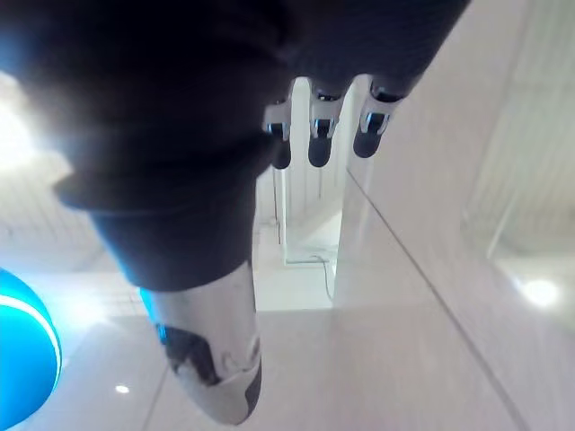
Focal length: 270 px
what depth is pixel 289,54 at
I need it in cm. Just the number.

6.3

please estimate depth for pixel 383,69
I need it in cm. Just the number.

7.9

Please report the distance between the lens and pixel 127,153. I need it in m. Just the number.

0.050

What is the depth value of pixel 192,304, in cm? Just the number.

6.7

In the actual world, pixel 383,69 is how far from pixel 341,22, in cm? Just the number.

2.2

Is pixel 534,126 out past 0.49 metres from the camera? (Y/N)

N

